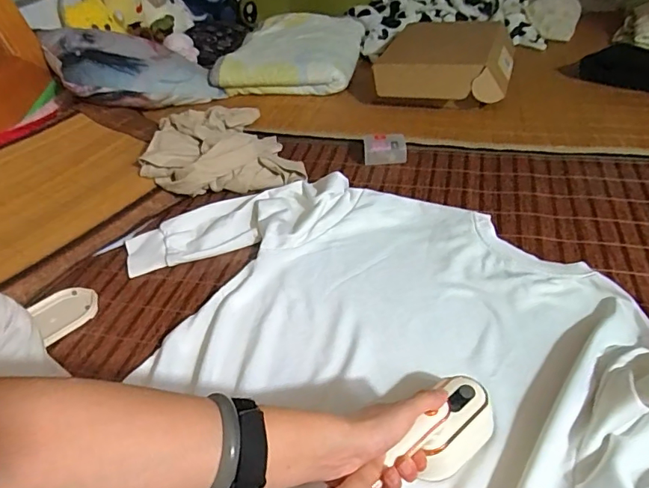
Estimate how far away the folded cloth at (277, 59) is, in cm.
132.2
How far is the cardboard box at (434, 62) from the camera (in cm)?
115.2
